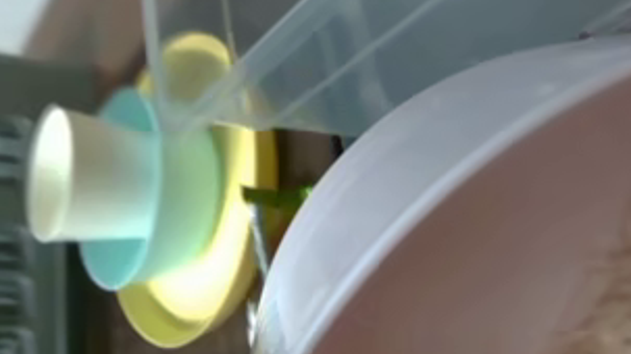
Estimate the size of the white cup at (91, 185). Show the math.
True span ~ 6.6 cm
Opposite edges: (88, 239), (96, 119)
Span in pixels = sqrt((96 - 88)**2 + (239 - 119)**2) = 120 px
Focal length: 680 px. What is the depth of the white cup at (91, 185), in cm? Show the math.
Distance from the camera = focal length * true span / span in pixels = 680 * 6.6 / 120 = 37.4 cm
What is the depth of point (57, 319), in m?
0.507
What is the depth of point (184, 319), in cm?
40.3
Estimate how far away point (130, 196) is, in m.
0.364
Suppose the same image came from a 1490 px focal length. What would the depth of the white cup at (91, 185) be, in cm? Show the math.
Distance from the camera = focal length * true span / span in pixels = 1490 * 6.6 / 120 = 82.0 cm
